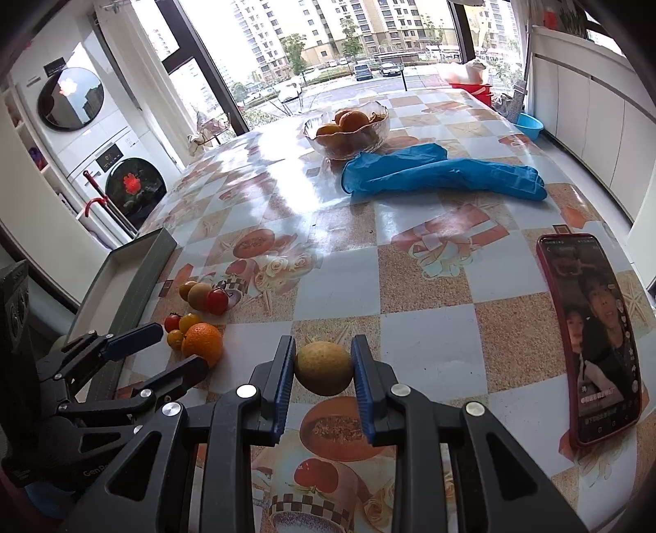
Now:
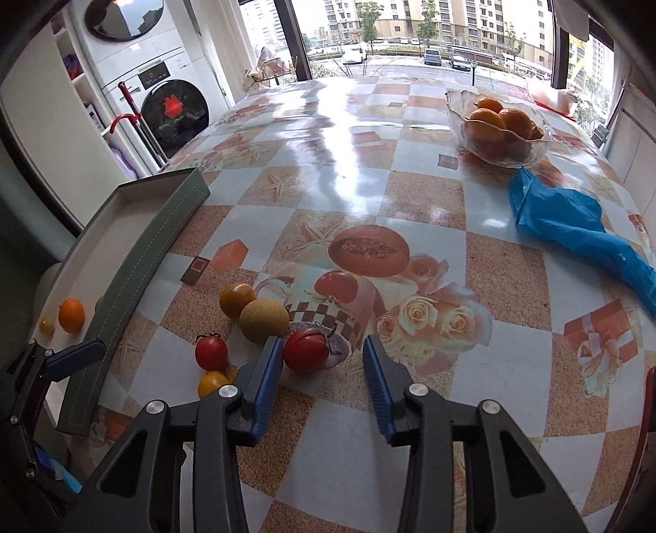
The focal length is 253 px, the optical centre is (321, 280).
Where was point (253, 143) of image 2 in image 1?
[194, 203]
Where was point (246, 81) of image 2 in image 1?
[190, 146]
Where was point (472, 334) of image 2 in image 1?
[309, 265]
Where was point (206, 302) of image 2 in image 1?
[173, 301]
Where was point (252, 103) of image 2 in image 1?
[192, 170]
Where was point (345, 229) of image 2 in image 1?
[242, 237]
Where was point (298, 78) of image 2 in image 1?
[236, 132]
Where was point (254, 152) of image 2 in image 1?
[195, 209]
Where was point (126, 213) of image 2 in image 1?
[119, 272]
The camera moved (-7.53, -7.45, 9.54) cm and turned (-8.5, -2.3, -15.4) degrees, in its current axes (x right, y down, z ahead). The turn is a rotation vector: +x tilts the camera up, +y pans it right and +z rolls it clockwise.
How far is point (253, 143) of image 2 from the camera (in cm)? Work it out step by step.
Same point in image 1: (194, 203)
Lens distortion: too large to triangulate
Depth ≈ 29.3 cm
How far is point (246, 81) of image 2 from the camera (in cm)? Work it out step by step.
Same point in image 1: (190, 146)
Lens distortion: too large to triangulate
Depth ≈ 108.1 cm
